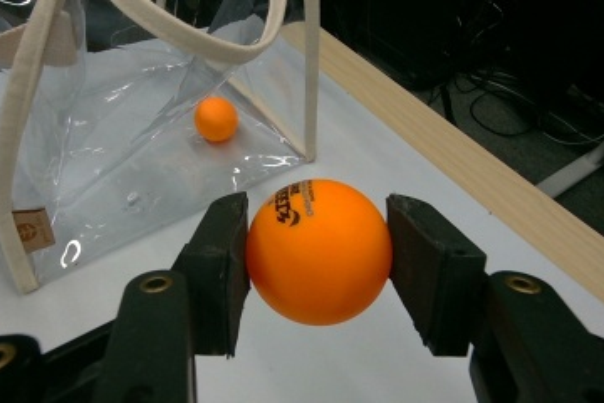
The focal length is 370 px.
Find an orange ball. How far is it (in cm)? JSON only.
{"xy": [319, 251], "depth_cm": 8.1}
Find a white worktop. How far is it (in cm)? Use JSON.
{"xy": [353, 360], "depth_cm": 23.7}
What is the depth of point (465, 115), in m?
1.50
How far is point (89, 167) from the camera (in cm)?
31.6
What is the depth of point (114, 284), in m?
0.25
